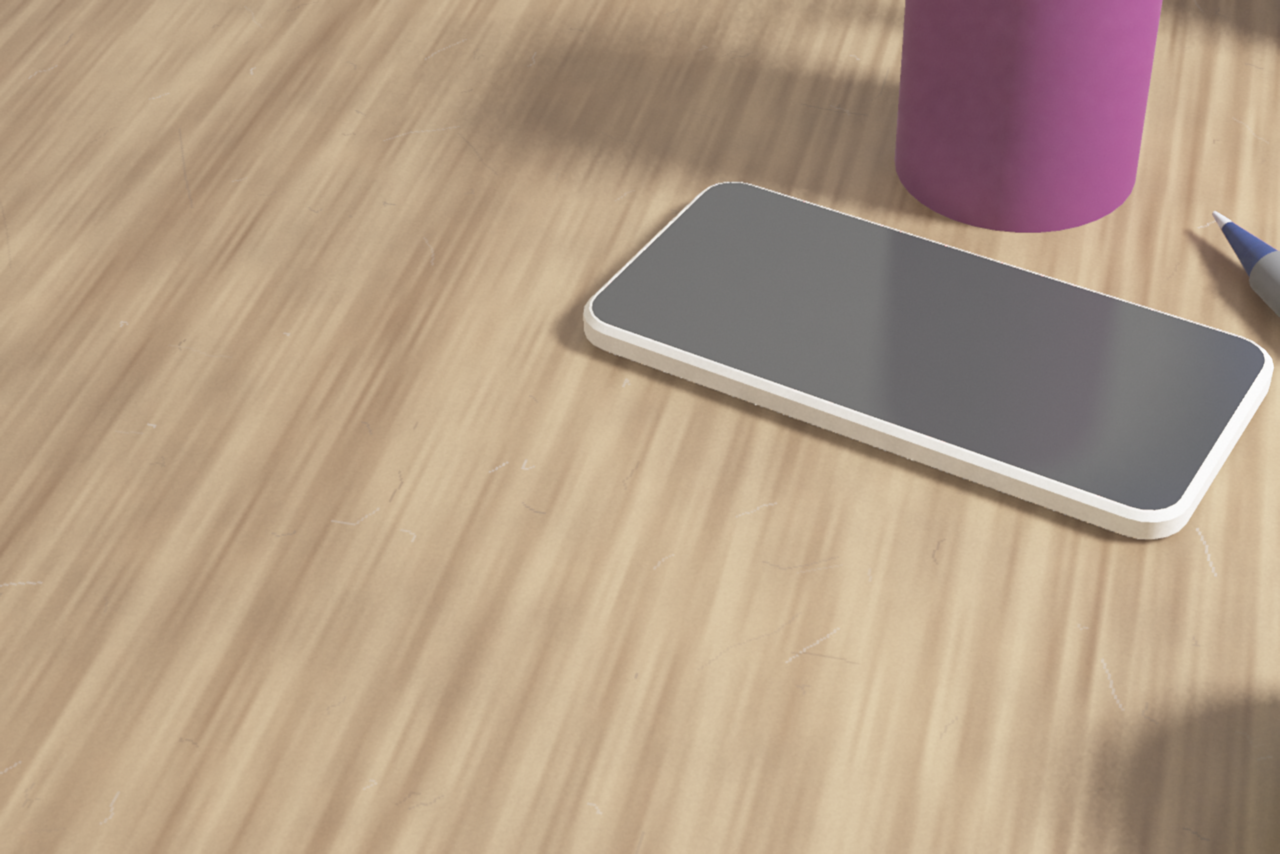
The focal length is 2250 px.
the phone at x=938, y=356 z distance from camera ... 535 millimeters.
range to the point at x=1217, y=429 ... 513 millimeters.
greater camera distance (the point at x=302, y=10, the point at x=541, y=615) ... The point at x=302, y=10.
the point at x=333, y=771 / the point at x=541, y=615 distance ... 59 millimeters.
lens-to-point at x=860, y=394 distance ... 524 millimeters.
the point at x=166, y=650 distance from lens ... 474 millimeters.
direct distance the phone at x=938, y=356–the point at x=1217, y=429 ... 67 millimeters.
